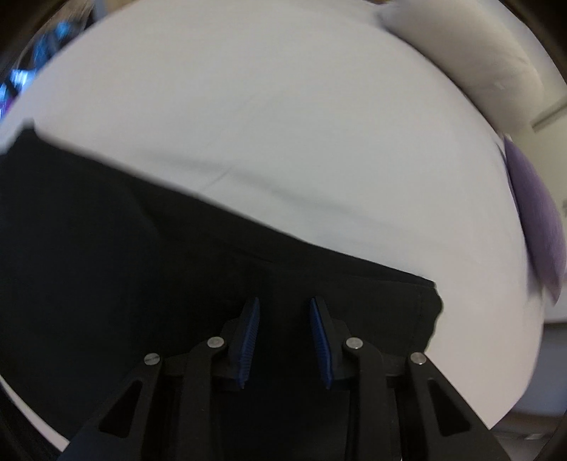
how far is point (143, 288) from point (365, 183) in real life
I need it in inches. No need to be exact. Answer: roughly 8 in
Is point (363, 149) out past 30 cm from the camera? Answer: No.
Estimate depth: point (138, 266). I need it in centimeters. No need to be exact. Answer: Close to 11 cm.
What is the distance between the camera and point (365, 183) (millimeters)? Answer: I'd say 178 mm.
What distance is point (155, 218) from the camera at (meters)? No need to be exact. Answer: Point (155, 218) sits about 0.12 m away.
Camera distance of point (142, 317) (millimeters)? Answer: About 110 mm from the camera.
